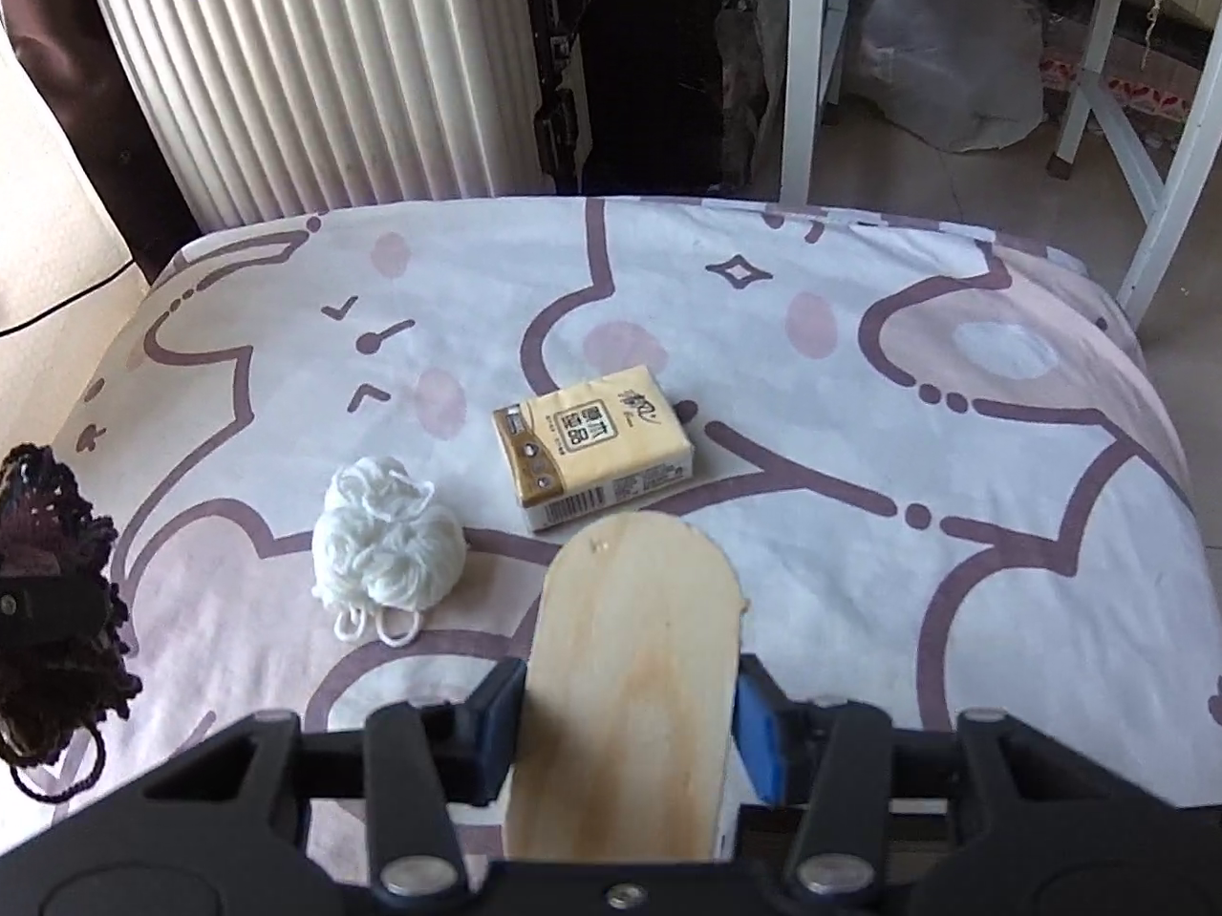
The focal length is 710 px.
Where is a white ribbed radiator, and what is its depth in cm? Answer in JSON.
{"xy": [303, 34], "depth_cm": 38.9}
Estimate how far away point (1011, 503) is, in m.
0.297
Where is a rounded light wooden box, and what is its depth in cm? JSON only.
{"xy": [632, 684], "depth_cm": 12.4}
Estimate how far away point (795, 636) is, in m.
0.270
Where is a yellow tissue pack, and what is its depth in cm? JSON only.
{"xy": [594, 445], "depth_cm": 29.7}
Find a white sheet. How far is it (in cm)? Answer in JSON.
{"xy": [953, 560], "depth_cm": 28.3}
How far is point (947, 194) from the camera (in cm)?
74.6
